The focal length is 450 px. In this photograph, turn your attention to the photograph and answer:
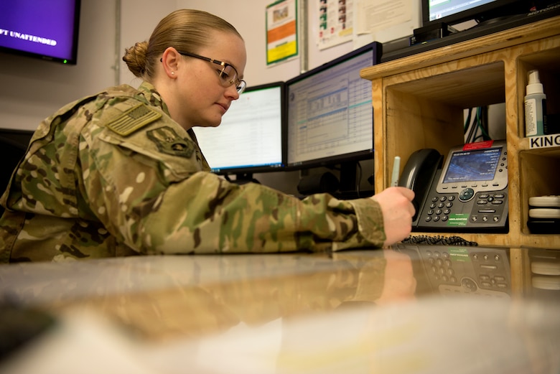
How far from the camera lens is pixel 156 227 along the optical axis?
1.92ft

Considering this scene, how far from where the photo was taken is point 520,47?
0.91 m

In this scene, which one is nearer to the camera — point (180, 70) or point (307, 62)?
point (180, 70)

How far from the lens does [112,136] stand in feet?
2.10

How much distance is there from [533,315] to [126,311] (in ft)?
0.80

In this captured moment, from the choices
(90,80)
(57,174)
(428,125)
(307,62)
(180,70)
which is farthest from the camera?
(90,80)

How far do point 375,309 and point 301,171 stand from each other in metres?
1.77

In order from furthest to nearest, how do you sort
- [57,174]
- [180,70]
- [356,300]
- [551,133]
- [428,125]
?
[428,125] > [180,70] > [551,133] > [57,174] > [356,300]

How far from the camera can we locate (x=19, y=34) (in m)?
2.15

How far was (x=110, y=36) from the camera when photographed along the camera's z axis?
8.46 ft

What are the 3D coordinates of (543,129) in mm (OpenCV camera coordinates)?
(527, -115, 899)

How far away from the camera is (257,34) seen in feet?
7.76

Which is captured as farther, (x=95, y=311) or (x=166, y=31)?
(x=166, y=31)

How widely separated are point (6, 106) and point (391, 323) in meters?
2.45

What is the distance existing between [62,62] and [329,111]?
1478 mm

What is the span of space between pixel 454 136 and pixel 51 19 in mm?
2013

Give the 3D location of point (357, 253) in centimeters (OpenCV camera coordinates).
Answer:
(11, 9, 63)

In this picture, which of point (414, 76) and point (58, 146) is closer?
point (58, 146)

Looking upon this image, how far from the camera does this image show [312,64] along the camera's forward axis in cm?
206

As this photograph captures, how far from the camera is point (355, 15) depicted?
6.04 feet

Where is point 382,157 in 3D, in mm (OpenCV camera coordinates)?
(260, -75, 1146)

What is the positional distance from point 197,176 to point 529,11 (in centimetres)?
85

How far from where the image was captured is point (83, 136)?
0.69 m
